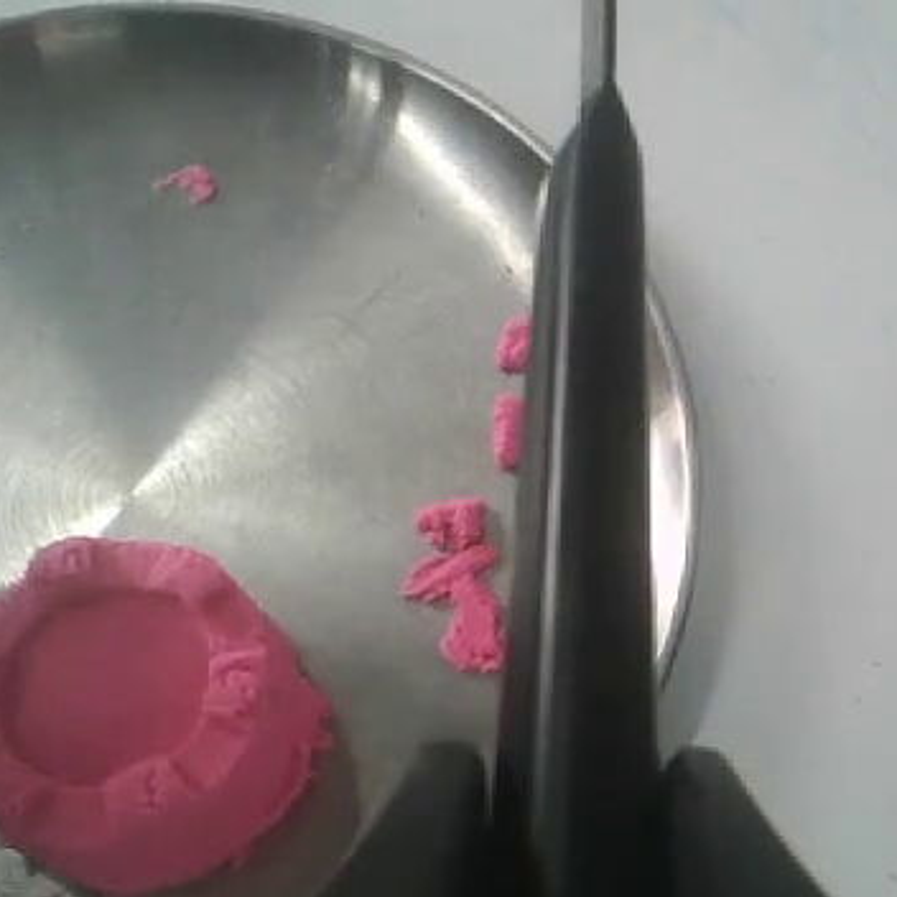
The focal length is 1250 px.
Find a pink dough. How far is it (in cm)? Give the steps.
Pixel: (128, 712)
Endpoints: (3, 594), (254, 845)
Size in the image = sqrt((254 - 3)^2 + (845 - 594)^2) = 355 px
Physical size: about 7.0 cm
Distance = focal length * physical size / size in the image = 1250 * 7.0 / 355 = 24.6 cm
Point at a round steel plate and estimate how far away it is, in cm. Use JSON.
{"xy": [317, 332], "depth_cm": 31.9}
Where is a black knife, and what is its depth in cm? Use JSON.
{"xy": [577, 482], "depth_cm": 12.2}
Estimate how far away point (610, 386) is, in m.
0.128
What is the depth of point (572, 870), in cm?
10.5
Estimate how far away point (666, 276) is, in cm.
33.2
